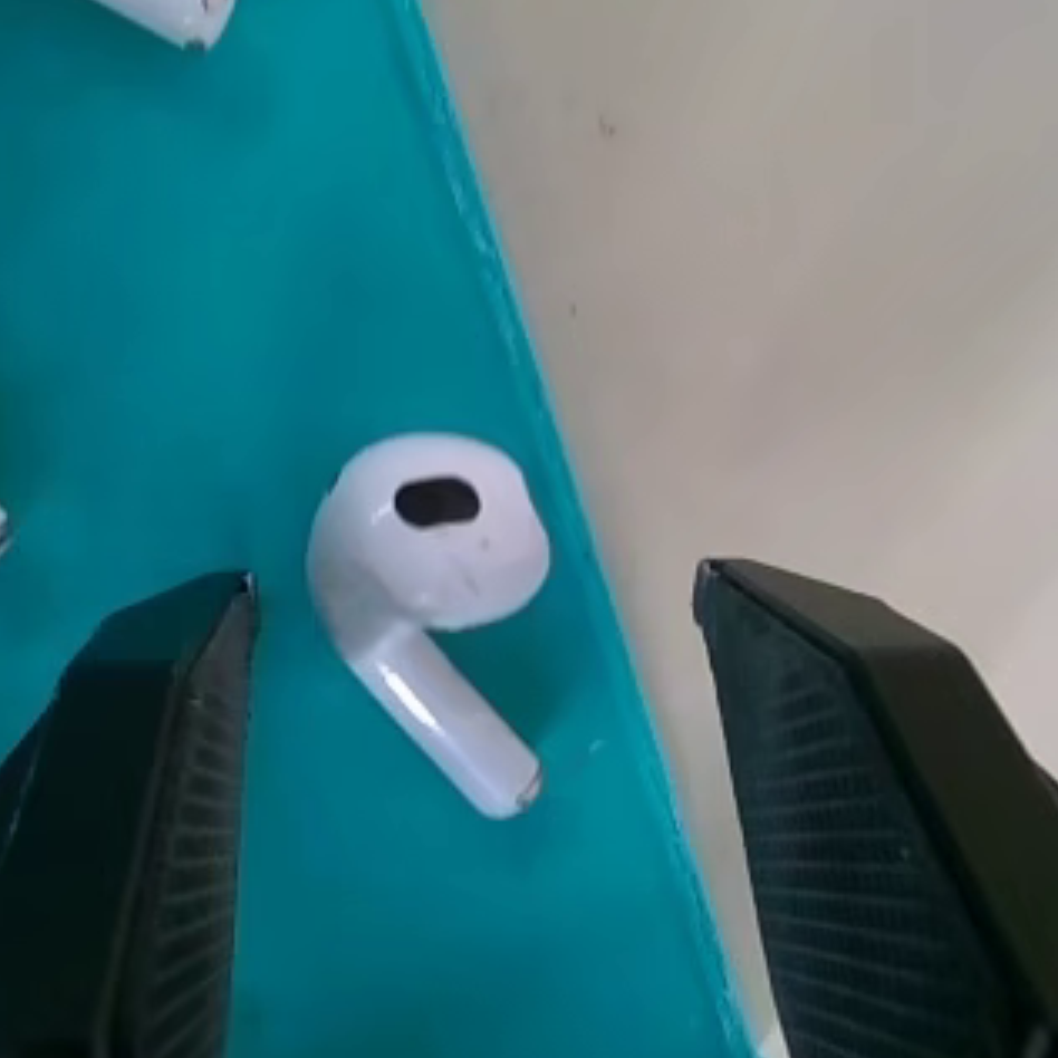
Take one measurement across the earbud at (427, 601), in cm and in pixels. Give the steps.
Physical span ≈ 2.9 cm
Endpoints: (421, 748), (435, 433)
Span in the image = √((435 - 421)² + (748 - 433)²) = 315 px
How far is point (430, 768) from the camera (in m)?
0.127
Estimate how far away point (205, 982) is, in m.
0.073
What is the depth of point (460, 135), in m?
0.123
